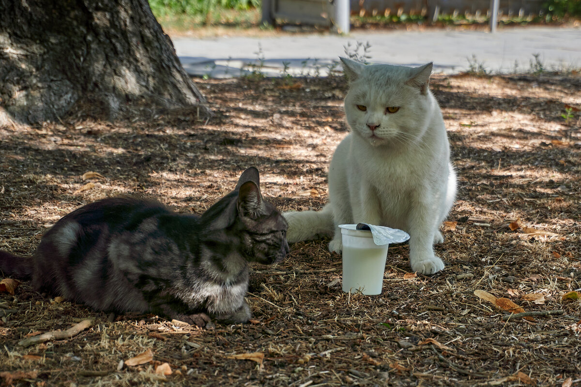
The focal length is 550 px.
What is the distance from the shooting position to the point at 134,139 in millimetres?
5727

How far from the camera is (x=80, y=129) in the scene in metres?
5.78

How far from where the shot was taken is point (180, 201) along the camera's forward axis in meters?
4.56

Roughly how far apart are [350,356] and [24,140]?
4261 millimetres

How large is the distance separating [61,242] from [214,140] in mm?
3107

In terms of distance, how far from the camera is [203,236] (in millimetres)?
2822

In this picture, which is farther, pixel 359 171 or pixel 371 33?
pixel 371 33

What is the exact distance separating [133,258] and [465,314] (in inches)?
70.5

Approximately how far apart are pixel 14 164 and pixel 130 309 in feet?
8.96

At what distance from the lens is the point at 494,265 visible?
143 inches

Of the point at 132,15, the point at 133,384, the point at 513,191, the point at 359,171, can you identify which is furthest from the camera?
the point at 132,15

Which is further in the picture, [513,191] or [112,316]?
[513,191]

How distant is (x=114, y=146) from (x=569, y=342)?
4.40 meters

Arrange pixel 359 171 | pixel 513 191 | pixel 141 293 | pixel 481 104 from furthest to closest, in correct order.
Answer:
pixel 481 104 > pixel 513 191 > pixel 359 171 > pixel 141 293

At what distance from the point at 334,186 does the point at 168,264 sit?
1.73 meters

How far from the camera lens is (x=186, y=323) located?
9.29 ft

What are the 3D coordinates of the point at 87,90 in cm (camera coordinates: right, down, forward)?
(-214, -109, 584)

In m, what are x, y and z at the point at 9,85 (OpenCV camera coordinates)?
(-2.78, -1.07, 5.47)

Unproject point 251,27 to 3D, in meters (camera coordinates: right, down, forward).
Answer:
(-1.12, -4.76, 15.83)

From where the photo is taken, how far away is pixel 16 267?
3.21m

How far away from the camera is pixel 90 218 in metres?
3.05

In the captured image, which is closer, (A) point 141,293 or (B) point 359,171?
(A) point 141,293

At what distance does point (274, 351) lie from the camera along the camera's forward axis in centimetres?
258
